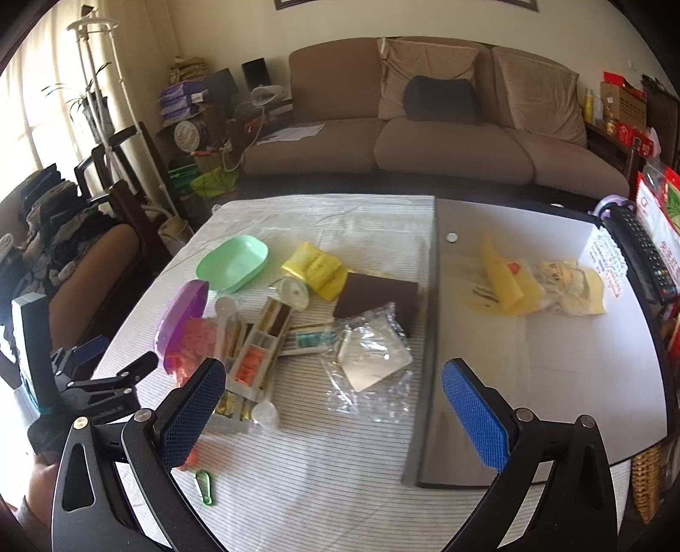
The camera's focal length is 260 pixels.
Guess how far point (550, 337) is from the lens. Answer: Around 21.4 centimeters.
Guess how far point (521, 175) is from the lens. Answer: Around 72.8 centimeters.
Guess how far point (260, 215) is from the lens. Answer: Around 55.7 centimeters.
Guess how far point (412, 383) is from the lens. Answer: Around 23.6 centimeters.
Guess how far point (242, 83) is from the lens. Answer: Around 131.7 centimeters.
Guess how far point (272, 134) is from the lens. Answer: Around 112.9 centimeters.
